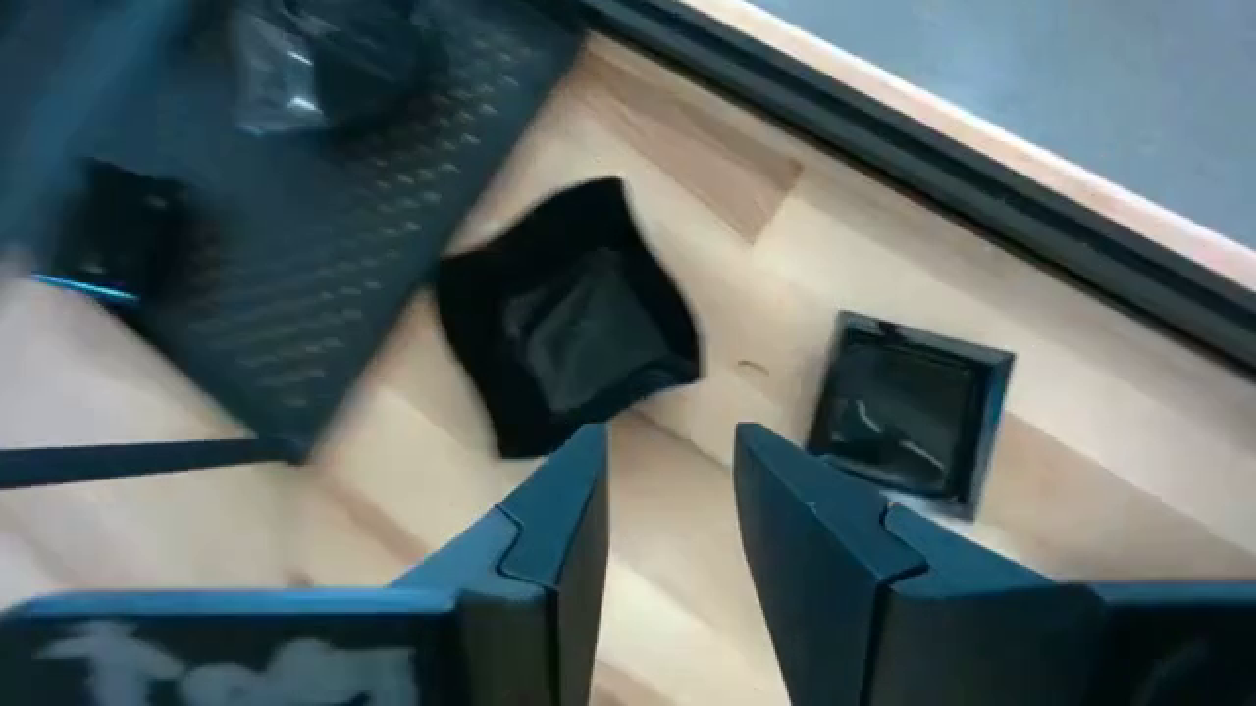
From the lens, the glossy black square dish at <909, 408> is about 23.5 centimeters away.
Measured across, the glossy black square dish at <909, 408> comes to 6.1 centimeters.
